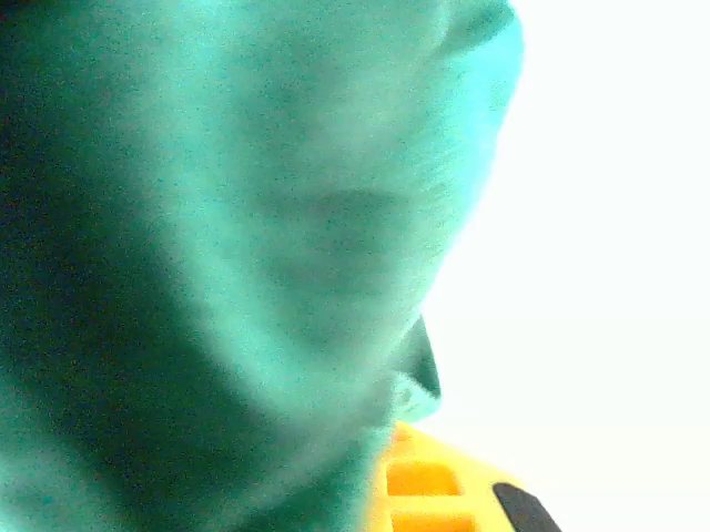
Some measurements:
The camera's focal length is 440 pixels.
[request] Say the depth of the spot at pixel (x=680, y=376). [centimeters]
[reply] 13.4
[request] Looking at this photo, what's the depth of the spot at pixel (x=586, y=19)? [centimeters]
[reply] 11.1
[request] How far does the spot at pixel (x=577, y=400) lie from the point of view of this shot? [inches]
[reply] 5.6
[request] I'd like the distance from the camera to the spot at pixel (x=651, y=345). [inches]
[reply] 5.2
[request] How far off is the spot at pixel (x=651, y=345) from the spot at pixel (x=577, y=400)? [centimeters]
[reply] 2.8
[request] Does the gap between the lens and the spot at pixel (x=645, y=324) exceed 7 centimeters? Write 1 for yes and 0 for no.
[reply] 1
